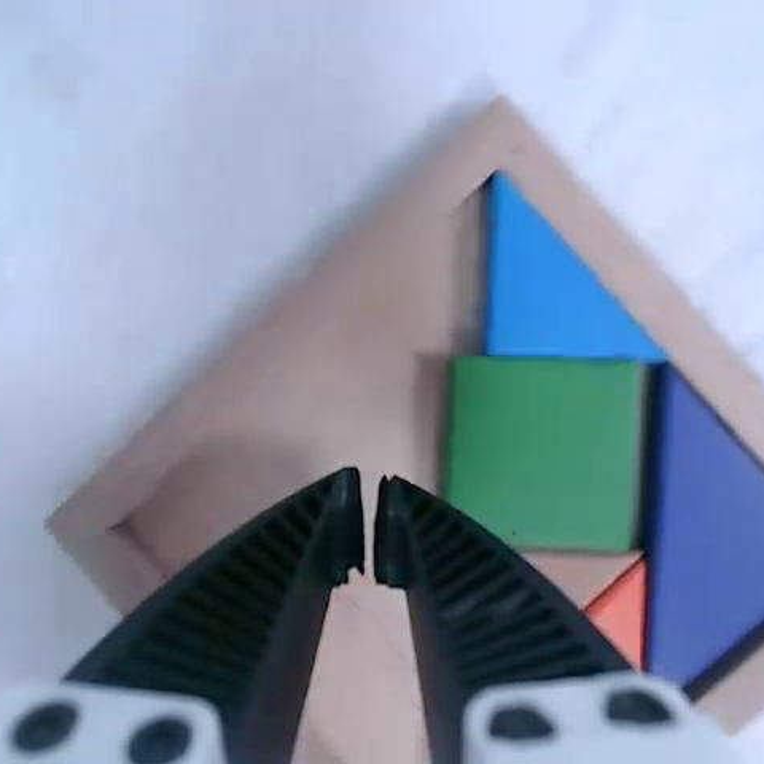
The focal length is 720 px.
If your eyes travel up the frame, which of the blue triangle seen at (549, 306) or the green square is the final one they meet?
the blue triangle
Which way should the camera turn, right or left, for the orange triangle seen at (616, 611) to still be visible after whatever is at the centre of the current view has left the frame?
right
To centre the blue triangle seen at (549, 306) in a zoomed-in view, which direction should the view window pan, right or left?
right
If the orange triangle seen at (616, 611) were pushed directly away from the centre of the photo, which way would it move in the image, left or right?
right
